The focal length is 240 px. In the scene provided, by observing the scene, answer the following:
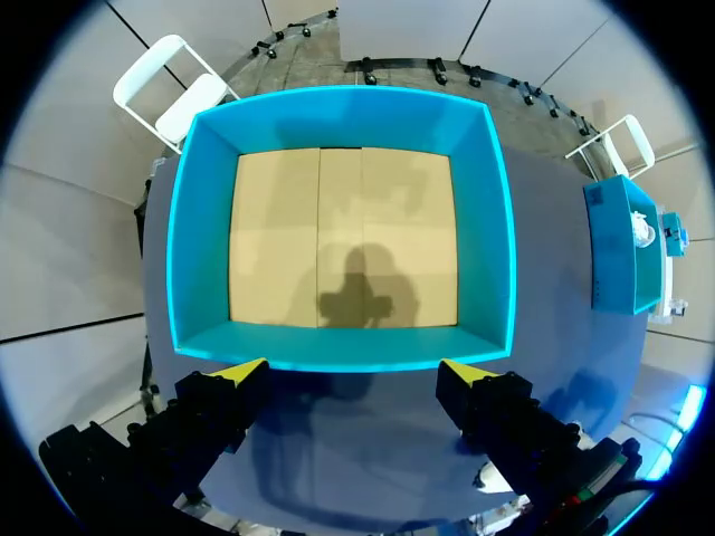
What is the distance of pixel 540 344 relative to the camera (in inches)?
13.65

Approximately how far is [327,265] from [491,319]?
23.1 centimetres

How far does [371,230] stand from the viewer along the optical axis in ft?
1.112

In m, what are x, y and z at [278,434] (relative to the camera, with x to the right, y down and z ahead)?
(-0.139, 0.294, 0.342)

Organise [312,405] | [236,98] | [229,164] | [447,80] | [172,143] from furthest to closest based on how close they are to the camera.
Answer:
[447,80]
[236,98]
[172,143]
[312,405]
[229,164]

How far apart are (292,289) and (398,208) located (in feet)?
0.649

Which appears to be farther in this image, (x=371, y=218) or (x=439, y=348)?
(x=371, y=218)

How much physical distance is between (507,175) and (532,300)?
0.237m

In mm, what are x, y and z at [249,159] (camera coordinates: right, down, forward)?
(-177, -192, 335)

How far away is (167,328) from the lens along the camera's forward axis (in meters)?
0.340

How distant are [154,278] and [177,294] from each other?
0.766ft

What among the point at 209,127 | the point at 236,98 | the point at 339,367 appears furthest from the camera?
the point at 236,98

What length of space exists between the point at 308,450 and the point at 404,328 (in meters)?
0.294

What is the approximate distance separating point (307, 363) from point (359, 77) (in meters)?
1.609

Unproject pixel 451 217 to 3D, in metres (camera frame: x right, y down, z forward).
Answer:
(0.151, -0.088, 0.341)

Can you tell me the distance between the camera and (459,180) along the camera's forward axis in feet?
1.026

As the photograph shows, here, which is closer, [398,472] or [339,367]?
[339,367]

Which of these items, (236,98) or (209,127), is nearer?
(209,127)

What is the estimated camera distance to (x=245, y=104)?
208mm

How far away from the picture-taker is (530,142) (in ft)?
3.718

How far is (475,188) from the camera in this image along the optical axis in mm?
268

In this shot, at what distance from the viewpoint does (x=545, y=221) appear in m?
0.347

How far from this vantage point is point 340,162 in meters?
0.338
